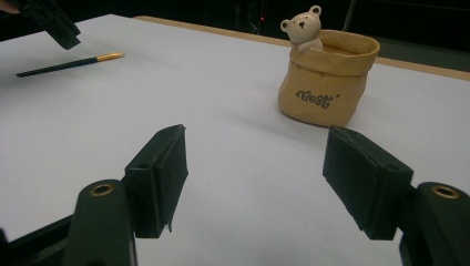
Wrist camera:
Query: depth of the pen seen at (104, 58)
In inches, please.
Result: 15.4 in.
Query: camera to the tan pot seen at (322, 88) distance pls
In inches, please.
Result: 8.6 in.
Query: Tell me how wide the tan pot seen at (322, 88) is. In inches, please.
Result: 2.9 in.
